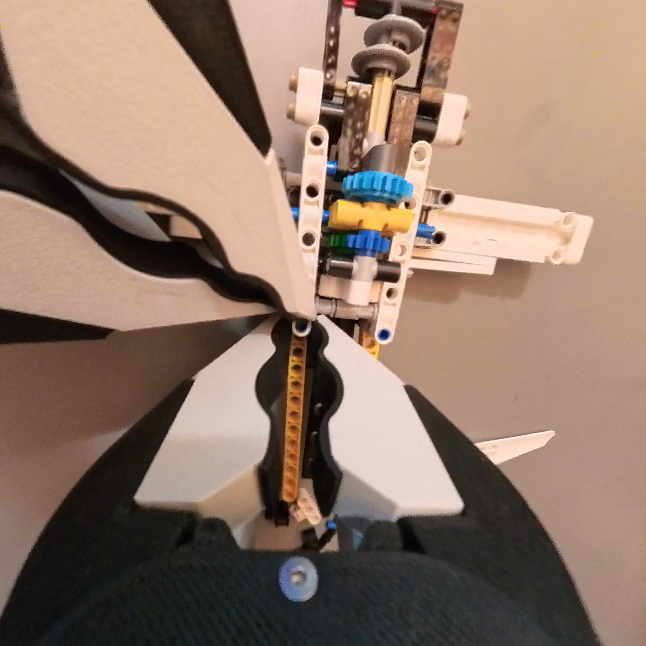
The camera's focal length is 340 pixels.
<question>Check: the point at <547, 538> nearer than 0.096 m to camera?</question>
<answer>Yes</answer>
<question>In this picture, how far from the camera is the point at <378, 508>? Reply in plain English.</question>
<answer>The point at <378, 508> has a depth from the camera of 0.06 m.</answer>
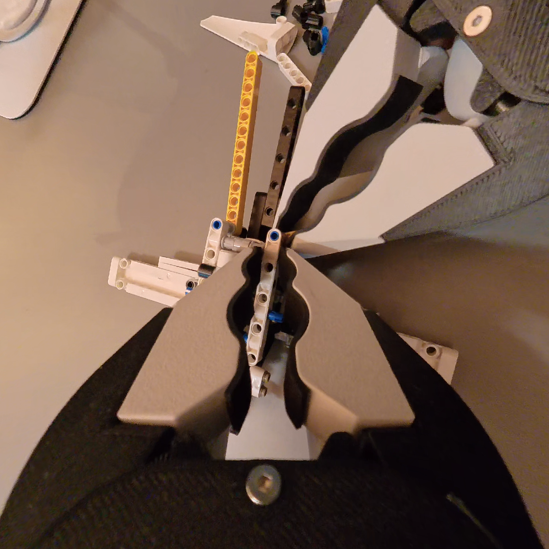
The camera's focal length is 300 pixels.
<question>Check: the point at <64, 133> nearer than 0.59 m to camera?</question>
<answer>Yes</answer>
<question>In this picture, how far from the camera is the point at <522, 36>? Reply in plain English.</question>
<answer>The point at <522, 36> has a depth from the camera of 0.07 m.</answer>
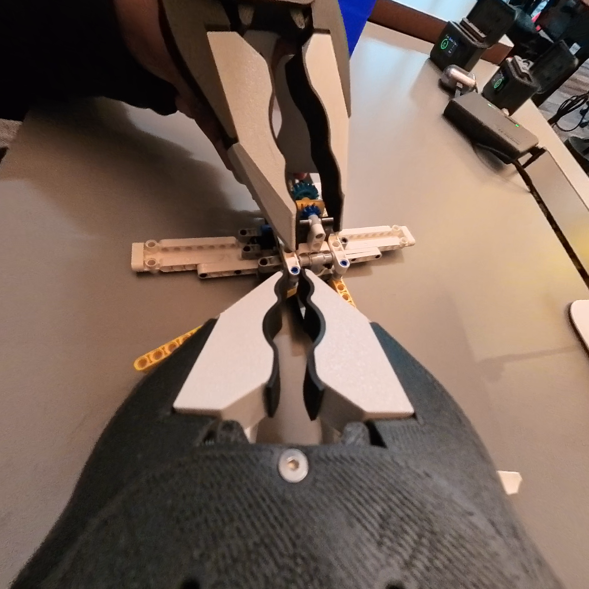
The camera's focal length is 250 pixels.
<question>Check: the point at <149, 168> nearer than 0.5 m to camera?</question>
<answer>Yes</answer>
<question>In this picture, how far from the camera is the point at <252, 417>? Reply in plain English.</question>
<answer>The point at <252, 417> has a depth from the camera of 0.07 m.</answer>
